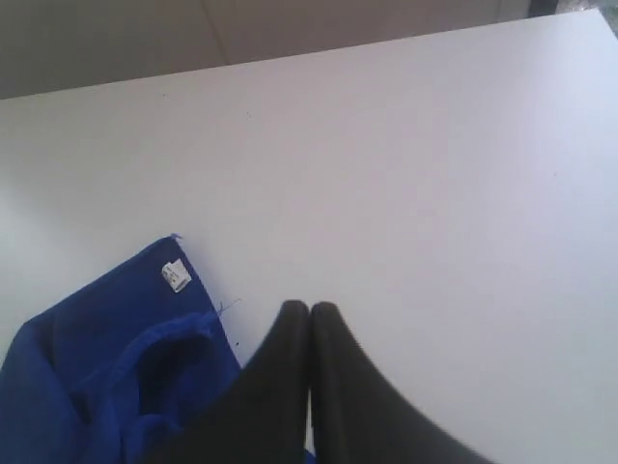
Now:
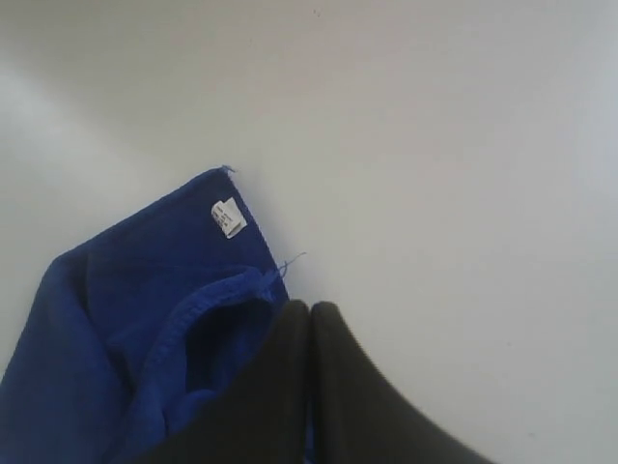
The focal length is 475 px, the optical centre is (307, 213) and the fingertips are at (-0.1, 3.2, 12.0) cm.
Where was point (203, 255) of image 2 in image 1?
[154, 308]
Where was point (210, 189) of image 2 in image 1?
[161, 254]
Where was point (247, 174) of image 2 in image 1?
[192, 242]
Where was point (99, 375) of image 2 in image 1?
[61, 414]
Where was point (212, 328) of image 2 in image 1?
[161, 363]
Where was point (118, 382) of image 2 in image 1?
[77, 418]
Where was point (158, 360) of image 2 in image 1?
[116, 380]
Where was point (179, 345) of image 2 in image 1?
[133, 371]
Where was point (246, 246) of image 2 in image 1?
[191, 298]
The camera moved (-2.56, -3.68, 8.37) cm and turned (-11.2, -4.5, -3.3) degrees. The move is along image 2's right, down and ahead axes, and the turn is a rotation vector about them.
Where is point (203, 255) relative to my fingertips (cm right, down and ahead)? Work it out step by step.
Match in image 1: (154, 308)
Lens distortion: small
Corrected for the turn = (154, 308) rotated by (11.2, 4.5, 3.3) degrees = (194, 205)
Shift in y = 205 - 255 = -50 px
Pixels from centre = 205 - 213 = -8 px
Depth = (focal length × move down - pixels from centre × move ahead) / shift = (475 × (-3.68) - (-8) × 8.37) / (-50) = (-1748 - (-66.96)) / (-50) = -1681.04 / (-50) = 33.6 cm
Right of the camera = (x - centre x) × depth / focal length = (203 - 307) × 33.6 / 475 = -7.4 cm
Down from the camera = (y - centre y) × depth / focal length = (255 - 213) × 33.6 / 475 = 3.0 cm
From the fingertips = (right, down, depth) - fingertips = (-7.4, 3.0, 33.6) - (-0.1, 3.2, 12.0) = (-7.3, -0.2, 21.6) cm
Would closing now pinch that exact spot? no
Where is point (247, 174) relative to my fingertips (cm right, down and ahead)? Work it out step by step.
Match in image 1: (192, 242)
Lens distortion: small
Corrected for the turn = (192, 242) rotated by (11.2, 4.5, 3.3) degrees = (231, 143)
Shift in y = 143 - 174 = -31 px
Pixels from centre = 143 - 213 = -70 px
Depth = (focal length × move down - pixels from centre × move ahead) / shift = (475 × (-3.68) - (-70) × 8.37) / (-31) = (-1748 - (-585.9)) / (-31) = -1162.1 / (-31) = 37.5 cm
Right of the camera = (x - centre x) × depth / focal length = (247 - 307) × 37.5 / 475 = -4.7 cm
Down from the camera = (y - centre y) × depth / focal length = (174 - 213) × 37.5 / 475 = -3.1 cm
From the fingertips = (right, down, depth) - fingertips = (-4.7, -3.1, 37.5) - (-0.1, 3.2, 12.0) = (-4.6, -6.3, 25.5) cm
Would closing now pinch that exact spot? no
